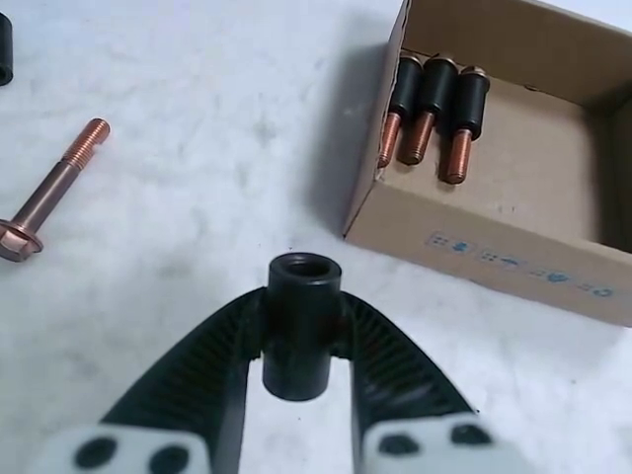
Of the two, the matte black sleeve near (301, 347) and the surface at (562, 428), the farther is the surface at (562, 428).
The surface at (547, 189) is at a depth of 24.6 centimeters.
Seen from the camera, of the surface at (102, 86) and the surface at (600, 422) the further one is the surface at (102, 86).
The distance from the camera to the surface at (315, 217) comes out to 21.4 centimeters.
A straight line from the matte black sleeve near (301, 347) to the surface at (123, 340) would be 9.0 centimeters long.
